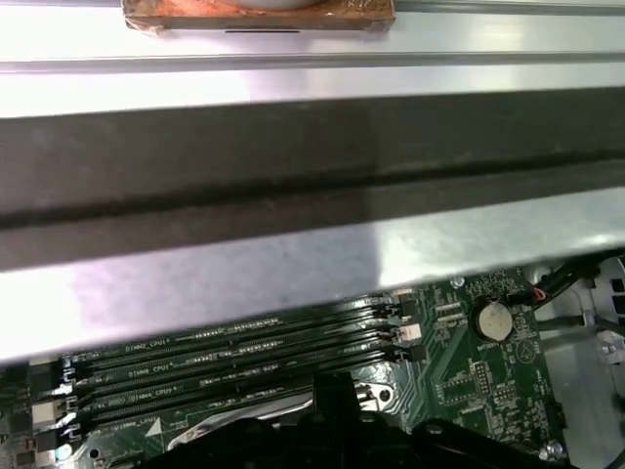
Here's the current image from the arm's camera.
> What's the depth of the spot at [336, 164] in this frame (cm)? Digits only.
3.5
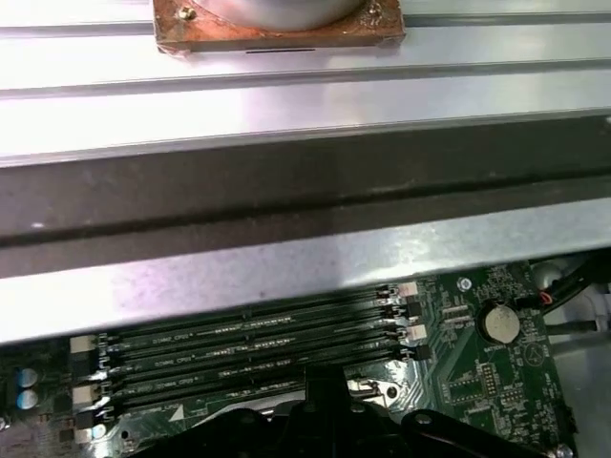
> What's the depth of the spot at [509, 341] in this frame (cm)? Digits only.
19.8
